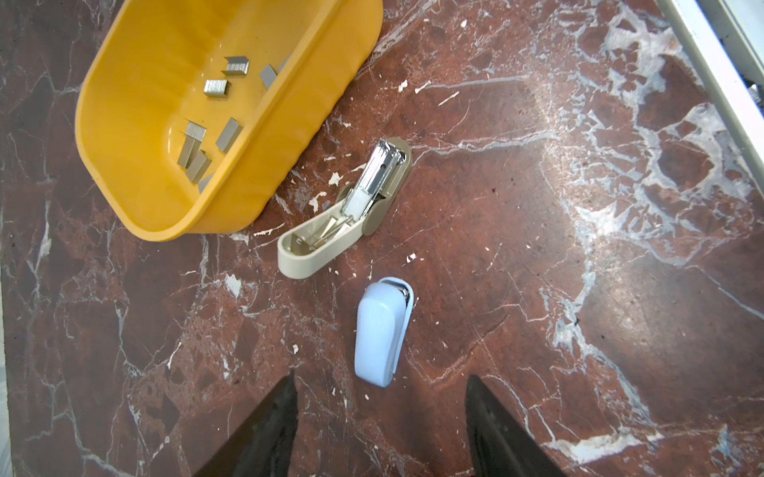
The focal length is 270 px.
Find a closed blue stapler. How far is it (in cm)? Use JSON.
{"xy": [382, 334], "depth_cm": 15.3}
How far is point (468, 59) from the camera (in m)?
0.184
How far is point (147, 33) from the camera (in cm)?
21.4
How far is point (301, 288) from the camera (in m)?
0.212
